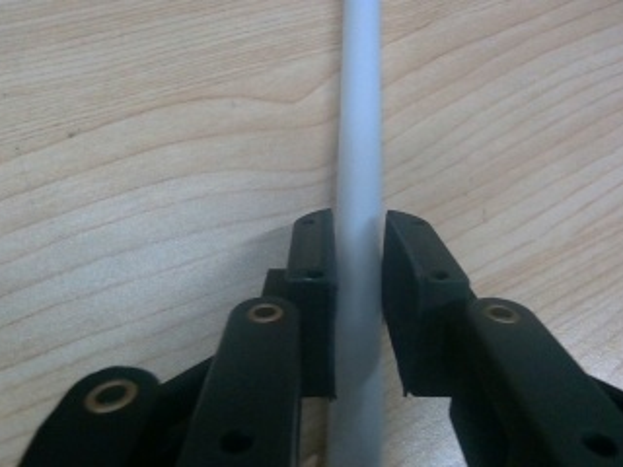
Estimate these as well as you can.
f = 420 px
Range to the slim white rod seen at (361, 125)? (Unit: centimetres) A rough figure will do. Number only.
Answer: 11
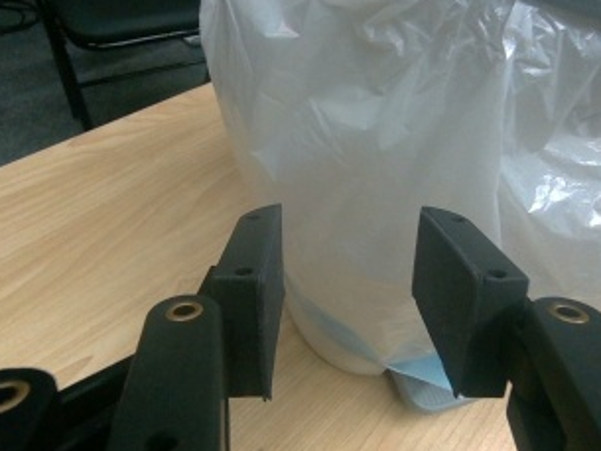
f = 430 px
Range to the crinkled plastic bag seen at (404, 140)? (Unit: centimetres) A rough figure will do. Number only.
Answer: 11
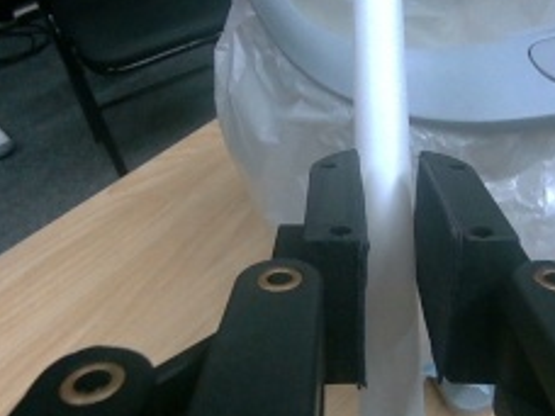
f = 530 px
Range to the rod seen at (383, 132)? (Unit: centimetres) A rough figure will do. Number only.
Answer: 11
